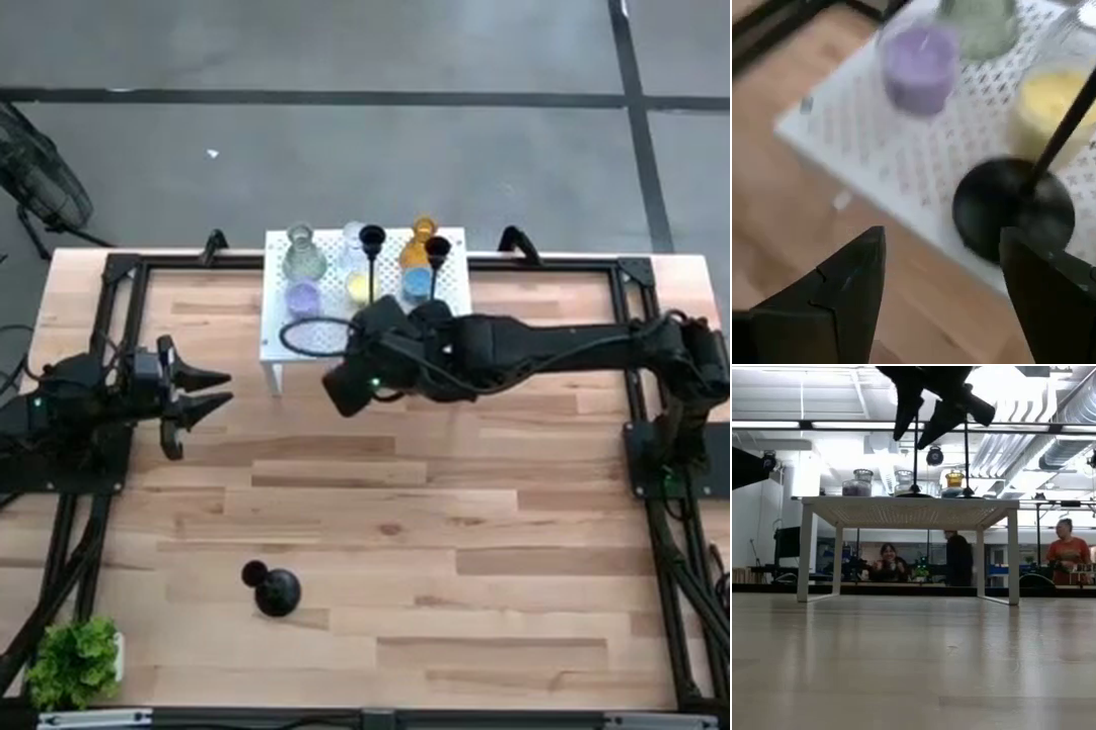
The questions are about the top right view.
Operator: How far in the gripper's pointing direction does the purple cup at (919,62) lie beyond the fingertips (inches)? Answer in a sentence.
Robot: In the pointing direction, the distance still to close between the jaws and the purple cup at (919,62) is 4.8 inches.
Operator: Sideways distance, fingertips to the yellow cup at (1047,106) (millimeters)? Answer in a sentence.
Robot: Measured left/right from the fingertips, the yellow cup at (1047,106) sits 63 millimeters right.
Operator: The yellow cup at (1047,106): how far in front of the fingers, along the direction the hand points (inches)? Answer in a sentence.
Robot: The forward offset of the yellow cup at (1047,106) from the gripper's fingertips along the gripper's pointing direction is 3.6 inches.
